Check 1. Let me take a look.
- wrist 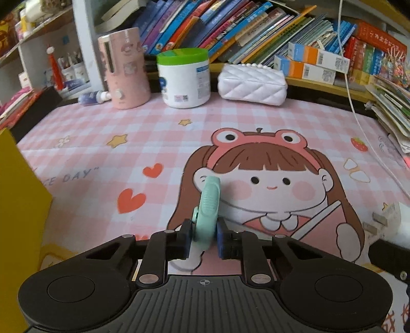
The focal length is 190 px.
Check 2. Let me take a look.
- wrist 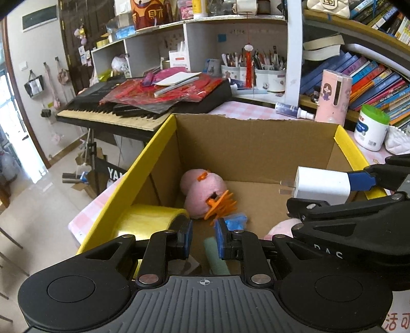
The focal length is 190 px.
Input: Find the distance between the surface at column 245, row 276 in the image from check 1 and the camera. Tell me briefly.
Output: Somewhere near 6.3 centimeters.
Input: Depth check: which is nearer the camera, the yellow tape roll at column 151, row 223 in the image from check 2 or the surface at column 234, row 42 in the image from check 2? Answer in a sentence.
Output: The yellow tape roll at column 151, row 223 in the image from check 2 is in front.
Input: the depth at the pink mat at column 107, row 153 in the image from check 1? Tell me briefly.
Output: The depth is 25.6 centimeters.
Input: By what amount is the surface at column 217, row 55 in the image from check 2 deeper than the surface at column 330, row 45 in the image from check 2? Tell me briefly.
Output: Approximately 40.8 centimeters.
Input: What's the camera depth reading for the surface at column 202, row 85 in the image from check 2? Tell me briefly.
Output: I'd say 55.6 centimeters.
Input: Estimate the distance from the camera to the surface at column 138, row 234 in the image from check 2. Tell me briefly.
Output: 13.4 centimeters, roughly.
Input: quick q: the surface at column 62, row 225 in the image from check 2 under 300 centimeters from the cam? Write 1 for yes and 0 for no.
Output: 1
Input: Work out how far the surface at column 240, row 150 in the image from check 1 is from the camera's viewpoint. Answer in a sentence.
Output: The surface at column 240, row 150 in the image from check 1 sits about 24.6 centimeters away.
